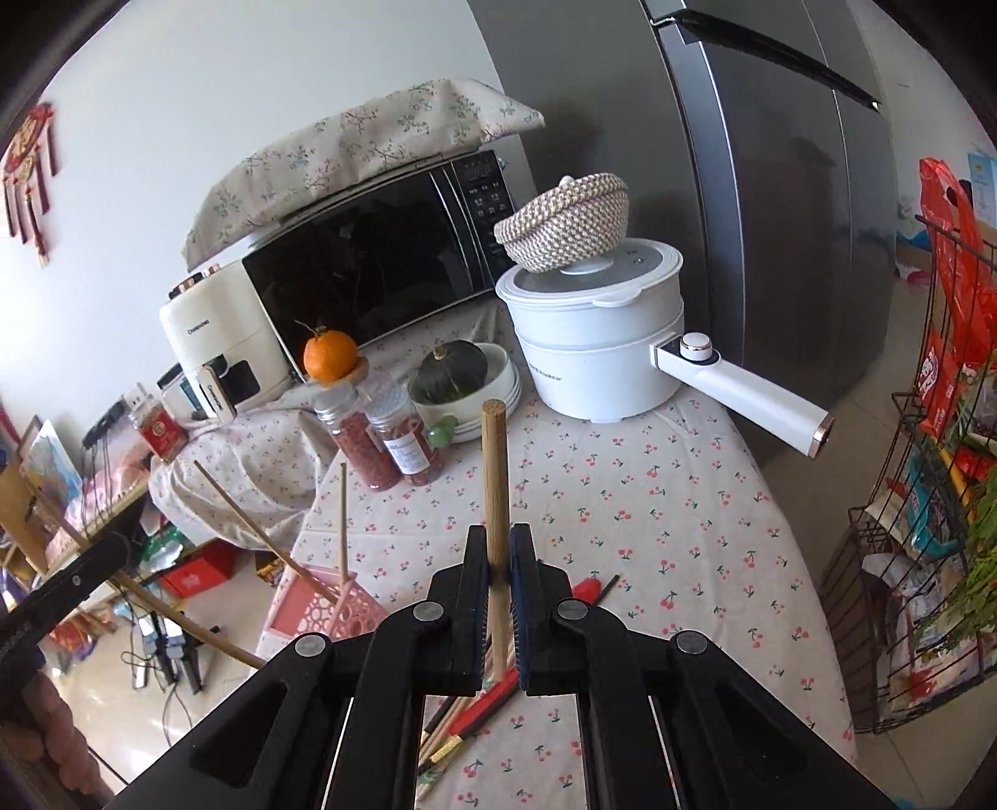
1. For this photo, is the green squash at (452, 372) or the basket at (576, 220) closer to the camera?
The basket, by the look of it.
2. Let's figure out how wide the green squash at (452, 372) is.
My estimate is 107 mm.
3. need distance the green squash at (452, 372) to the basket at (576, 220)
Around 250 mm, point to point.
